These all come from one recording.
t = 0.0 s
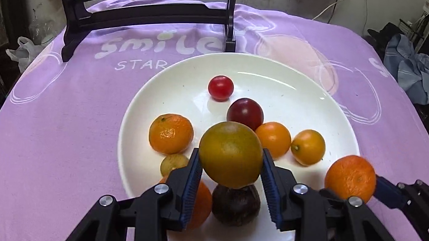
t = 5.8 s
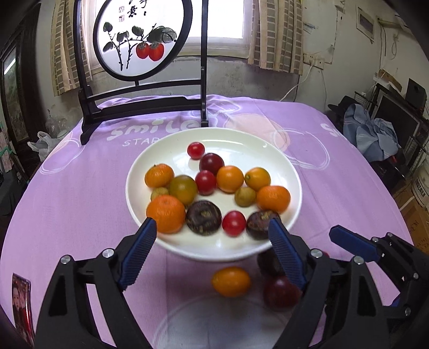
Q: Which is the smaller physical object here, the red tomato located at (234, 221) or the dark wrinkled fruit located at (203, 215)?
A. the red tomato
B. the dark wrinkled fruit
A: A
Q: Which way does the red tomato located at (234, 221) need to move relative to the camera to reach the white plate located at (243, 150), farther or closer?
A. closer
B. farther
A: B
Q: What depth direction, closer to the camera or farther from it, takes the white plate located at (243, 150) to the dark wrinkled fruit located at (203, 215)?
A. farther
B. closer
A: B
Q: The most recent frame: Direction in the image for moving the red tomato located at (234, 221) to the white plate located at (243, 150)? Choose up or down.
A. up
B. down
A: A
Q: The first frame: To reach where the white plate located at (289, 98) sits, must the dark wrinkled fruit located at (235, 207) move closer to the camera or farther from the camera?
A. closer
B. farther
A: B
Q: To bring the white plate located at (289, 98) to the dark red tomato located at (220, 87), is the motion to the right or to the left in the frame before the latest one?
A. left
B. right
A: A
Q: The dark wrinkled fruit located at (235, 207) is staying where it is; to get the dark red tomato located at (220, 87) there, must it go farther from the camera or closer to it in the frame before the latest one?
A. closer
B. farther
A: A
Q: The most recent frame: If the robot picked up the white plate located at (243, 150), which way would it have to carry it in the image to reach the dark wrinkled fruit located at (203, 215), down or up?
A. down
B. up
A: A
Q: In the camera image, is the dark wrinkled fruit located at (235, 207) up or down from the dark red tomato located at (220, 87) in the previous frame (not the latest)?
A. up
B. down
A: B
